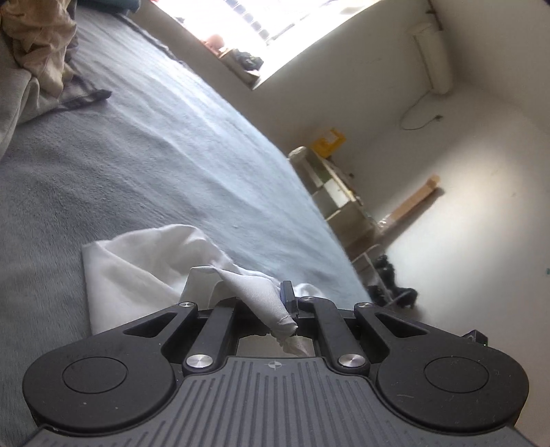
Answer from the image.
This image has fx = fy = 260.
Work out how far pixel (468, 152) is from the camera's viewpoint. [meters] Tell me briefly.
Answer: The depth of pixel (468, 152) is 1.701 m.
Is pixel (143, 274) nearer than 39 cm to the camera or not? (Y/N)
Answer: Y
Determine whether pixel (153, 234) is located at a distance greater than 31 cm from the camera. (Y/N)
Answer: N
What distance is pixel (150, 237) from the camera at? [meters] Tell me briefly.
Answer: From the viewpoint of this photo, pixel (150, 237) is 0.197 m away.
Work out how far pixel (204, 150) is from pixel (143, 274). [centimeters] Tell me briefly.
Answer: The distance from pixel (204, 150) to pixel (143, 274) is 39.2 cm.
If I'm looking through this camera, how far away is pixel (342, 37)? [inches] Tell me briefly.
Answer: From the lens, pixel (342, 37) is about 63.7 in away.
